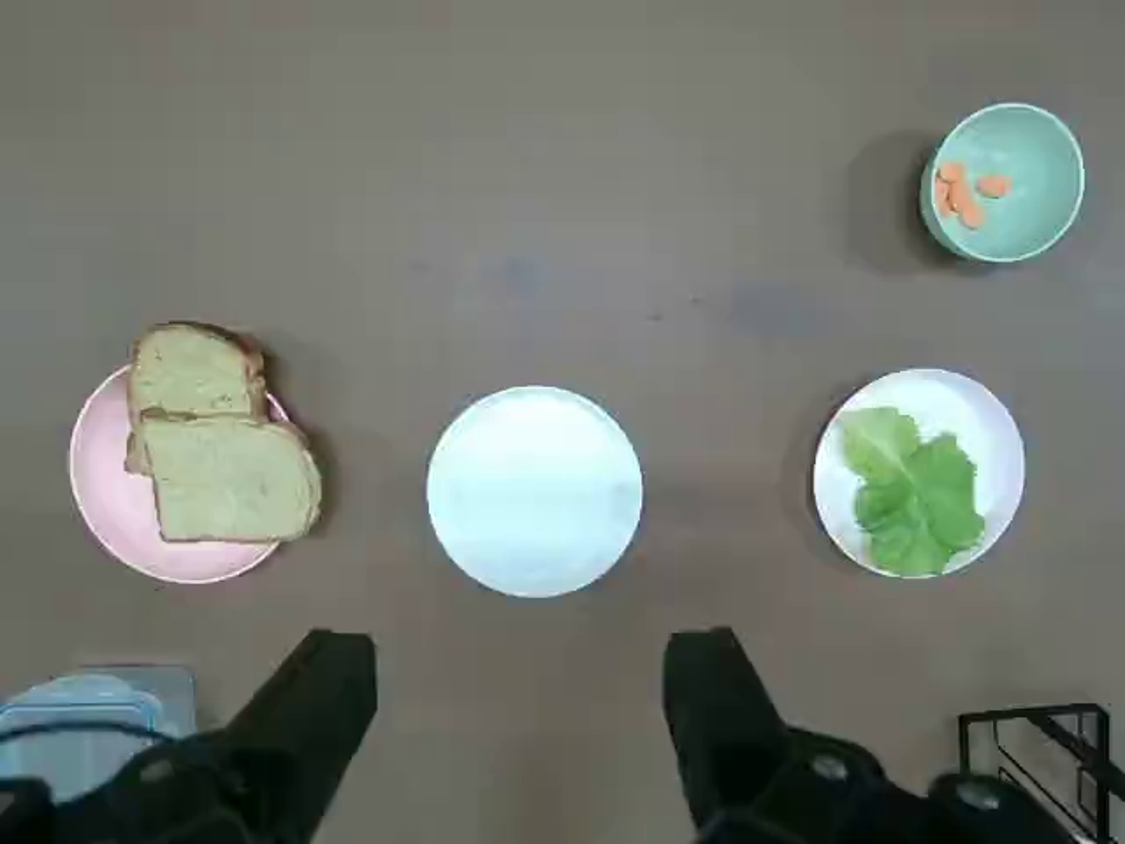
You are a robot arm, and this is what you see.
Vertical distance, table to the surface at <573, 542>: 2.0 cm.
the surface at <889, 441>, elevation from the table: 2.0 cm.
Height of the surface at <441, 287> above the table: 0.0 cm.
